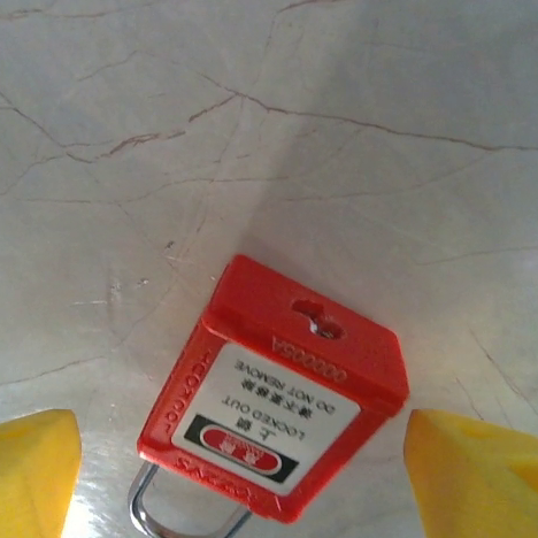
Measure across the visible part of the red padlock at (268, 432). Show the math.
Actual size ~ 3.7 cm
Endpoints: (168, 380), (338, 469)
Apparent size = sqrt((338 - 168)**2 + (469 - 380)**2) = 192 px
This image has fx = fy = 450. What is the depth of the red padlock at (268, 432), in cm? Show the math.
Depth = focal length * actual size / apparent size = 450 * 3.7 / 192 = 8.7 cm
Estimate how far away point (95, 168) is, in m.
0.090
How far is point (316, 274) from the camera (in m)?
0.092
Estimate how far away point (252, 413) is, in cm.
8.4
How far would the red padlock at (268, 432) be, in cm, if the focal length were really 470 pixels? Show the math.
Depth = focal length * actual size / apparent size = 470 * 3.7 / 192 = 9.1 cm
